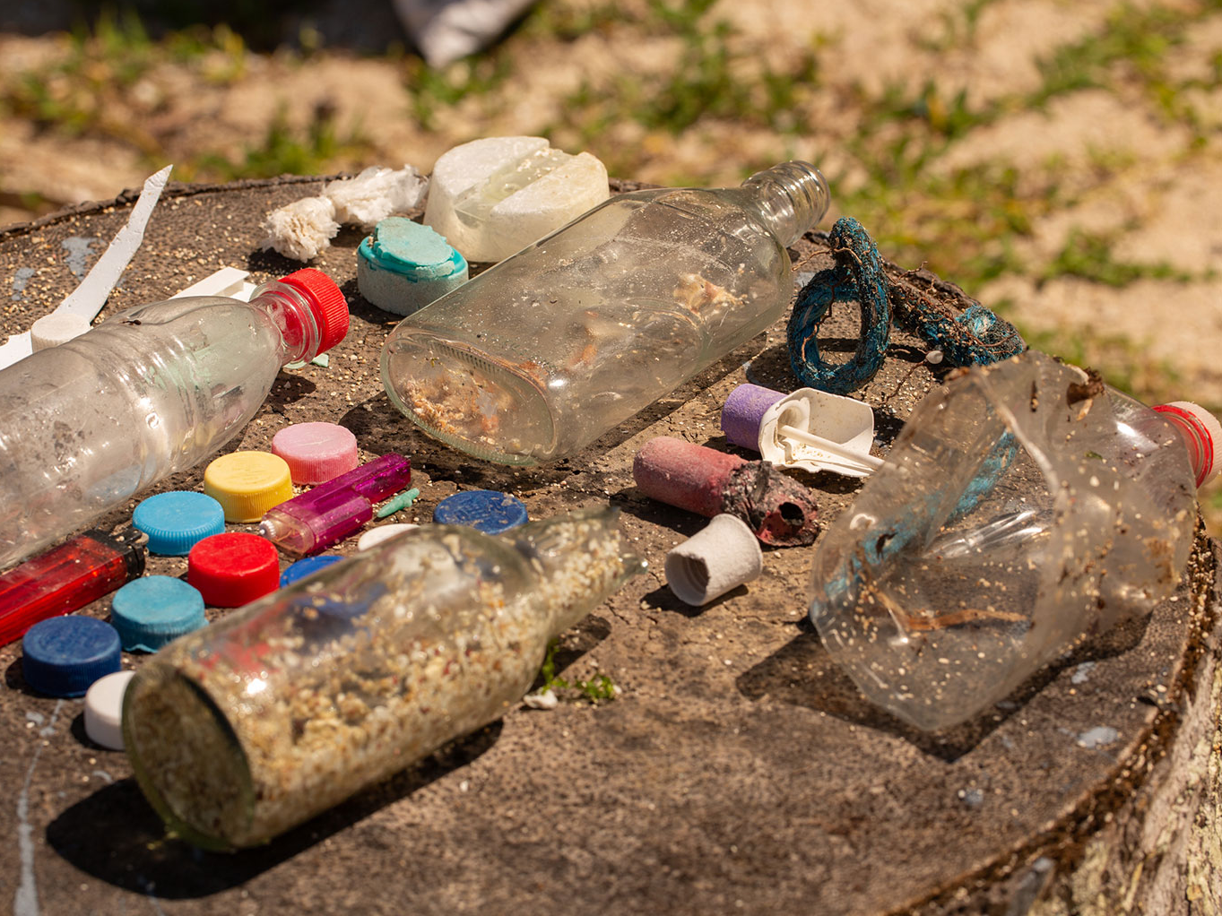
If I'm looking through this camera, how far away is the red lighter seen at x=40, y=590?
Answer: 635 millimeters.
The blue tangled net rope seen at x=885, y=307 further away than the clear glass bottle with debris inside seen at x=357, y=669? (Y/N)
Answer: Y.
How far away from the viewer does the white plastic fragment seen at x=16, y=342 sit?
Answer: 768 millimeters.
